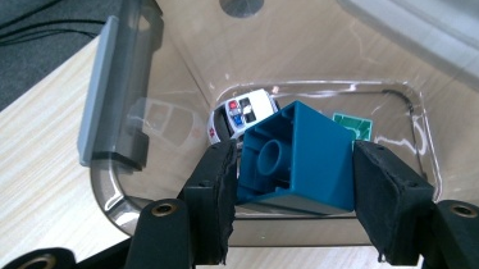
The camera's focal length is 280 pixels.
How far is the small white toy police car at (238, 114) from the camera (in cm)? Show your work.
Real span ≈ 6.0 cm
Endpoints: (210, 138), (266, 92)
Apparent span = √((266 − 210)² + (138 − 92)²) = 72 px
Distance = focal length × real span / apparent span = 280 × 6.0 / 72 = 23.3 cm
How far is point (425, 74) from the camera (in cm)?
27.1
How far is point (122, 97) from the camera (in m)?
0.128
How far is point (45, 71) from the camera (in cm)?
103.6
